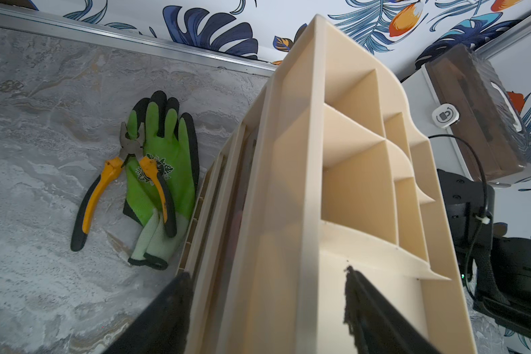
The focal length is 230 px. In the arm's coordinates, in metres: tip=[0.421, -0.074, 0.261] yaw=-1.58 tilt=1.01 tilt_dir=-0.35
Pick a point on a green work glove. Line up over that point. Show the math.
Green work glove: at (182, 181)
Spot straight below the gripper: (270, 284)
Error right in the picture ≈ -0.020 m
Error up in the picture ≈ 0.119 m
Picture right, in the arm's axes = (cos(yaw), sin(yaw)) = (cos(-1.58), sin(-1.58)) = (-0.009, -1.000)
Picture up, in the arm's axes = (-sin(yaw), cos(yaw)) = (1.000, -0.009)
Move = error right * picture right + error up * picture up = -0.020 * (-0.009, -1.000) + 0.119 * (1.000, -0.009) = (0.119, 0.019) m
Goal = tip + move = (0.421, -0.074) + (0.119, 0.019) = (0.540, -0.055) m
Distance to move = sqrt(0.119^2 + 0.019^2) = 0.121 m
Already lined up (within 0.02 m)? 0.121 >= 0.02, so no
